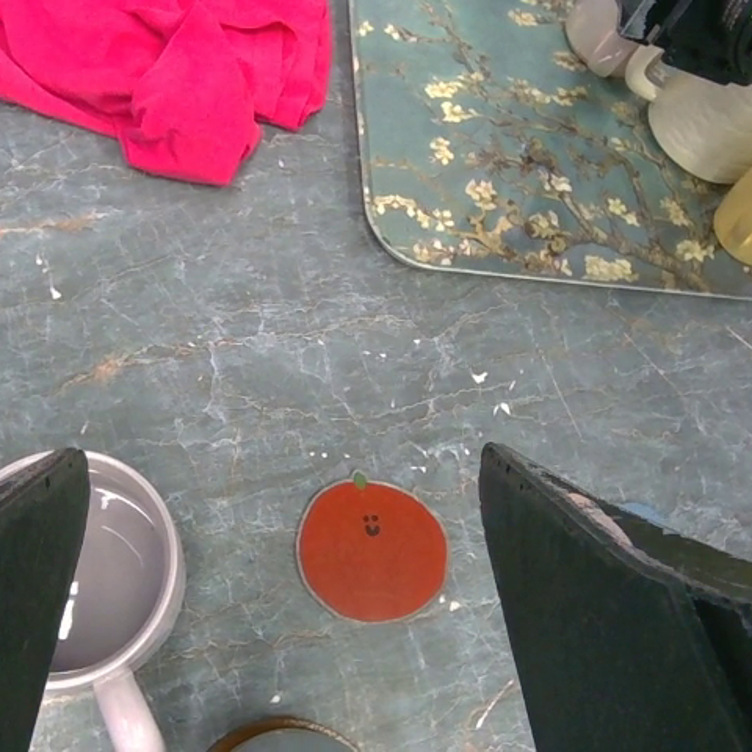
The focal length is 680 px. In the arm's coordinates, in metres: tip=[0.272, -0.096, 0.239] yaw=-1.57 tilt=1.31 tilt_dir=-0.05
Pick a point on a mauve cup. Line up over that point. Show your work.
Mauve cup: at (108, 572)
Going straight down, the gripper lands at: (200, 590)
Offset right in the image ≈ -0.047 m
Offset up in the image ≈ 0.007 m
Image right, in the arm's axes = (cos(yaw), sin(yaw)) = (cos(-1.57), sin(-1.57)) = (0.001, -1.000)
Image up, in the arm's axes = (-sin(yaw), cos(yaw)) = (1.000, 0.001)
Move = offset right × image right + offset up × image up = -0.047 × (0.001, -1.000) + 0.007 × (1.000, 0.001) = (0.007, 0.047) m
Goal = tip + move = (0.272, -0.096) + (0.007, 0.047) = (0.279, -0.049) m
Length of the move = √(0.007² + 0.047²) = 0.048 m
Lined up to begin with (within 0.02 m)? 0.048 ≥ 0.02, so no
